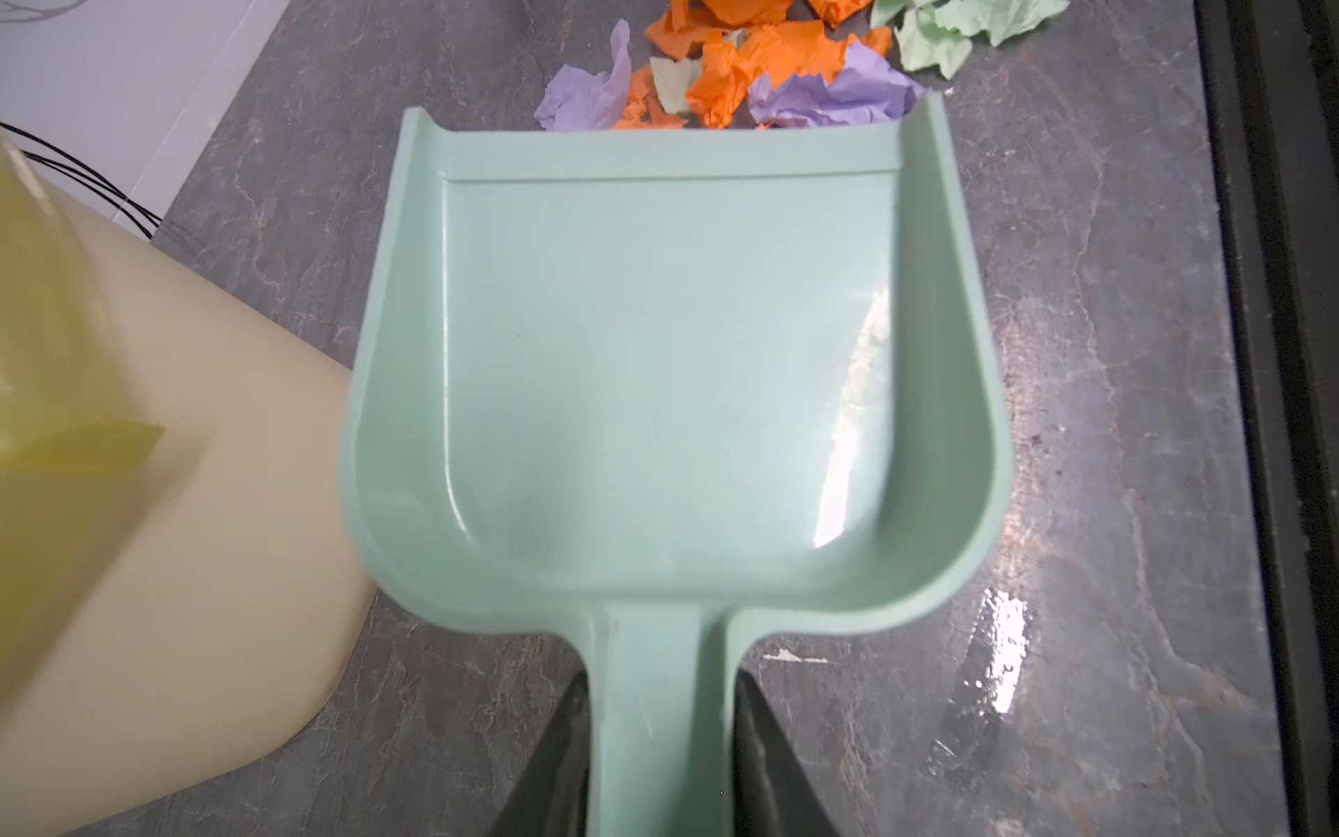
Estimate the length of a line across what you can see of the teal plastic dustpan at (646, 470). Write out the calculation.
Physical size ~ 13.4 cm
Endpoints: (340, 479), (1011, 461)
Apparent size = sqrt((1011 - 340)**2 + (479 - 461)**2) = 671 px
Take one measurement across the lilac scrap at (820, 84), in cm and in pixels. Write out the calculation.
Physical size ~ 9.2 cm
Endpoints: (750, 88), (913, 80)
Apparent size = sqrt((913 - 750)**2 + (88 - 80)**2) = 163 px
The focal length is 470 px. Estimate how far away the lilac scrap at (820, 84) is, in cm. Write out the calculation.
Depth = focal length * physical size / apparent size = 470 * 9.2 / 163 = 26.5 cm
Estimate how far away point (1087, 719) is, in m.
0.171
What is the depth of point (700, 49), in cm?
30.8
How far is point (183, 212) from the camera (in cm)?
38.9
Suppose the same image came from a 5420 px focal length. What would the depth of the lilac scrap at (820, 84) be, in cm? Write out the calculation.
Depth = focal length * physical size / apparent size = 5420 * 9.2 / 163 = 305.9 cm
